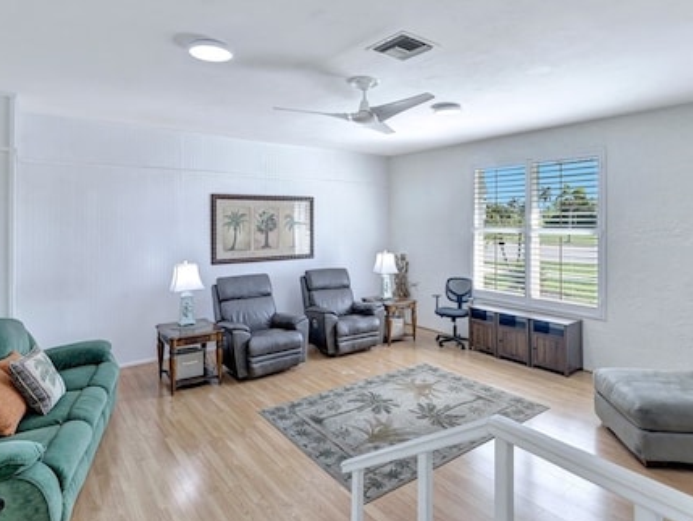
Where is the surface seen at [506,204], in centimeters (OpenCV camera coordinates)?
(204, -72, 541)

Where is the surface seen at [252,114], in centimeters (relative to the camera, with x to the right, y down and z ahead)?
(-92, -145, 417)

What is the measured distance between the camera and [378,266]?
625 centimetres

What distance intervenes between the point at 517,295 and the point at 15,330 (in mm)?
5066

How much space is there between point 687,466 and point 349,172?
5080 millimetres

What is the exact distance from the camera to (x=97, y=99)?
3743mm

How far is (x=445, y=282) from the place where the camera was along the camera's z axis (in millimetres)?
6315

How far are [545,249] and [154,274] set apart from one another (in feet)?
15.0

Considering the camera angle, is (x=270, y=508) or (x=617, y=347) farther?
(x=617, y=347)

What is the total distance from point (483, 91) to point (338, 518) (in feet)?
10.4

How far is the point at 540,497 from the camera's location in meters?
2.64

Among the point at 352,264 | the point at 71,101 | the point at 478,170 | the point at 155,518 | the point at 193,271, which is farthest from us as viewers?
the point at 352,264

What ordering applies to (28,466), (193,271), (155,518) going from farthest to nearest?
(193,271) → (155,518) → (28,466)

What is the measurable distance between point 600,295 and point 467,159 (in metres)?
2.39

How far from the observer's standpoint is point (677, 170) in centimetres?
390

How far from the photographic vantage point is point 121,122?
4.59 metres

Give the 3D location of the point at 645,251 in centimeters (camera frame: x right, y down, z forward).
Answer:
(294, -10, 418)

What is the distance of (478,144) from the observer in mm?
5628

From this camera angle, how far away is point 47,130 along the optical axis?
4.33m

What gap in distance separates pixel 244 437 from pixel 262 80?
2.69 m

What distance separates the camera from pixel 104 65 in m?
2.91

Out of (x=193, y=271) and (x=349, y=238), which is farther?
(x=349, y=238)
